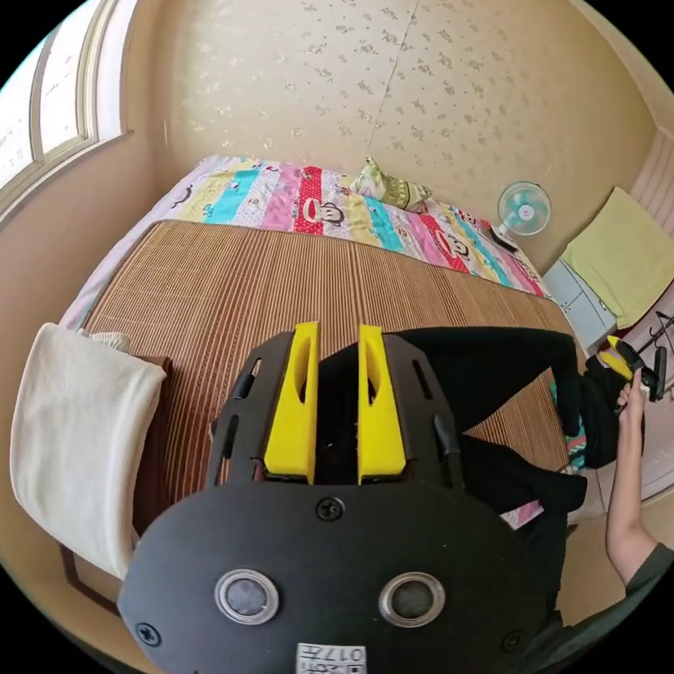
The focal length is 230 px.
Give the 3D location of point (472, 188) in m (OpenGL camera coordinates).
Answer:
(1.054, 1.154, -1.367)

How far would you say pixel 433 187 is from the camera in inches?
55.36

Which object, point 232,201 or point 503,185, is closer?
point 232,201

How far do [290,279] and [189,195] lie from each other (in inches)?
29.80

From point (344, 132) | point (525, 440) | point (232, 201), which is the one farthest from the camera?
point (344, 132)

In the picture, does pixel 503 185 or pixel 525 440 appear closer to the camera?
pixel 525 440

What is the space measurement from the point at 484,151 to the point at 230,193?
1.732 metres

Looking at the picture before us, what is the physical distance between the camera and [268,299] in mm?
613

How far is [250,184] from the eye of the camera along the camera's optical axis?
0.997 meters

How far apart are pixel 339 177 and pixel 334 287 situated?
103.1cm

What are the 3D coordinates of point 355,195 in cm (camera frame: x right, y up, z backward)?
(10.3, 81.7, -117.2)

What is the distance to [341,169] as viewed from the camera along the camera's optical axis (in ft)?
4.348

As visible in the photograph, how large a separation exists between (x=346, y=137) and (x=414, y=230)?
79.8 centimetres

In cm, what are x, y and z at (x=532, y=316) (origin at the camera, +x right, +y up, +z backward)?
(104.3, 10.1, -95.2)

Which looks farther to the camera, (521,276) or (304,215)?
(521,276)

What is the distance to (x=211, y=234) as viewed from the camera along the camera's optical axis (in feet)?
2.337

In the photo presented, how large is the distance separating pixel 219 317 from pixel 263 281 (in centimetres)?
17.4

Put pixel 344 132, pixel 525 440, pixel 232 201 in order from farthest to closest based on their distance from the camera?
pixel 344 132, pixel 232 201, pixel 525 440

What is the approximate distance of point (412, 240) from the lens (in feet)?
3.421

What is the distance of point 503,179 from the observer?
1.258m

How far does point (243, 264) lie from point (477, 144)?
1770 millimetres

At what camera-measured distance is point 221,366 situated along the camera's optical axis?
0.479 m

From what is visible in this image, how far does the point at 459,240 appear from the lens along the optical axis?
1.199 meters
